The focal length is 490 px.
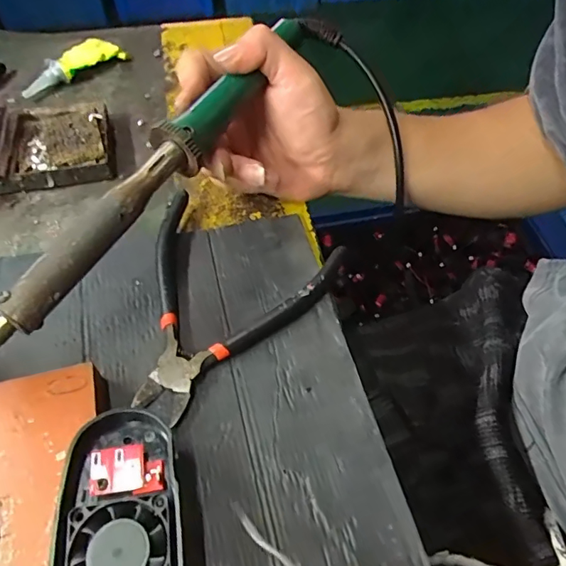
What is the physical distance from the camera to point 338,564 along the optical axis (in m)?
0.221

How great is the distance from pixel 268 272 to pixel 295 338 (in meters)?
0.047

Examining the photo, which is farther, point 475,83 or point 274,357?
point 475,83

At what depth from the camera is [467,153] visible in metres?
0.358

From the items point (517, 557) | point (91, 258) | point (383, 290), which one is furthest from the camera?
point (383, 290)

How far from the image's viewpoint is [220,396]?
0.267m

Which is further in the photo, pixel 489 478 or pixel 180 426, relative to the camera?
pixel 489 478

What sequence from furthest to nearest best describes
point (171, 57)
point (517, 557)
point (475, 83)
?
1. point (475, 83)
2. point (171, 57)
3. point (517, 557)

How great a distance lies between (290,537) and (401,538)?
0.170 ft

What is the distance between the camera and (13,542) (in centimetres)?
20.7

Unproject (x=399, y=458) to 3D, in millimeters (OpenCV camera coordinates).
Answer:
(84, 125, 349)

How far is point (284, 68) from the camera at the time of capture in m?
0.286

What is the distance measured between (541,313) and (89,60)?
42.9 cm

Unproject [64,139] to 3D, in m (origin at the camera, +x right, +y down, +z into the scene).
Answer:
(-0.160, -0.105, 0.356)

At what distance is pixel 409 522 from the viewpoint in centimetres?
23.2

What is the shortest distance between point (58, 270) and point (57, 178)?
0.154 meters

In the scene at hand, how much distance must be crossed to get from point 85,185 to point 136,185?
0.401ft

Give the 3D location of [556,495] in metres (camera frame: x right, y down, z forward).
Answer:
(0.180, 0.140, 0.321)

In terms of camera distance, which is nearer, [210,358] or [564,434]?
[210,358]

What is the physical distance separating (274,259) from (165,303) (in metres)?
0.073

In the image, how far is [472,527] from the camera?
0.313 meters

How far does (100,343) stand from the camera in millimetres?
283

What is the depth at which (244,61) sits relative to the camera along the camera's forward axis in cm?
27.8
